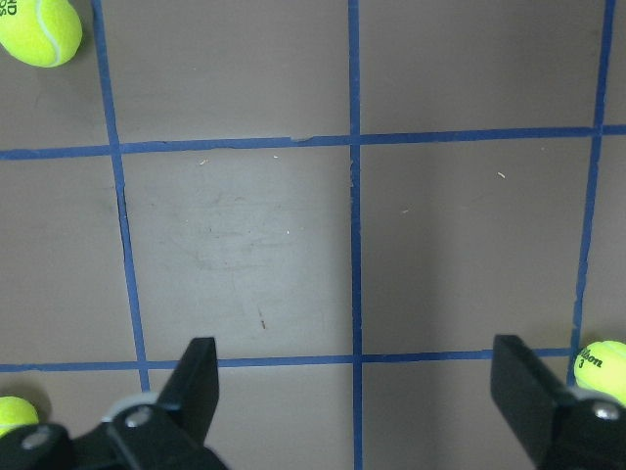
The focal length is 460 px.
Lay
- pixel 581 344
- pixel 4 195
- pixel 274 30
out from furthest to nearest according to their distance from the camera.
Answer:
pixel 581 344, pixel 4 195, pixel 274 30

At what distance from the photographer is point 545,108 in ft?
1.461

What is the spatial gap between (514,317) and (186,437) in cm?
47.1

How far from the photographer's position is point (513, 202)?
0.466m

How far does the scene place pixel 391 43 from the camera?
43.1 cm

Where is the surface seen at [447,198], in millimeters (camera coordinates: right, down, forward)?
(128, -36, 465)

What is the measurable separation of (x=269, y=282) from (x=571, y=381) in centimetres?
35.6

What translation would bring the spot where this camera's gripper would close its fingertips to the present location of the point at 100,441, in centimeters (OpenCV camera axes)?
(-5.8, 0.5, -6.3)

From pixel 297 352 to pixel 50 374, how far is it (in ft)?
0.916

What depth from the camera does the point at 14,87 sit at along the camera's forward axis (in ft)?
1.446

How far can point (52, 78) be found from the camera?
43.9 centimetres

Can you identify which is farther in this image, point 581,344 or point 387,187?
point 581,344

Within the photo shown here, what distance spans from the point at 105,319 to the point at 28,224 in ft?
0.411

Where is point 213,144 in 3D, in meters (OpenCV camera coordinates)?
(-0.106, -0.088, 0.453)

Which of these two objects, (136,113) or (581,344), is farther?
(581,344)

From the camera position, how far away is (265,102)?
444 millimetres

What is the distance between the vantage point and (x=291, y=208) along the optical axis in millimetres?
468

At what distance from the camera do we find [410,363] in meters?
0.508

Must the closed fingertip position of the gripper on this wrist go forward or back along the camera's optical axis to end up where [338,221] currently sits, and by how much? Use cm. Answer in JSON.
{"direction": "forward", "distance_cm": 31.2}

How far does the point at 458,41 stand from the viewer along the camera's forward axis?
0.431 metres

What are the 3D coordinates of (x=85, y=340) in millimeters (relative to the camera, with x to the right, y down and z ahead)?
(-259, 117, 502)

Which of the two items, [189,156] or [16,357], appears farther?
[16,357]

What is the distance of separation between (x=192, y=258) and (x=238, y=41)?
0.221 m

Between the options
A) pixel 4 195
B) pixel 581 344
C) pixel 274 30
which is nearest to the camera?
pixel 274 30

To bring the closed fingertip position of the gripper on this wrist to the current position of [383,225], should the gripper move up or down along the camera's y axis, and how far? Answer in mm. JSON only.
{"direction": "up", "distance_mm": 46}

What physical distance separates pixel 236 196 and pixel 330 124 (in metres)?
0.118

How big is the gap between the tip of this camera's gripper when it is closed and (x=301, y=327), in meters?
0.346
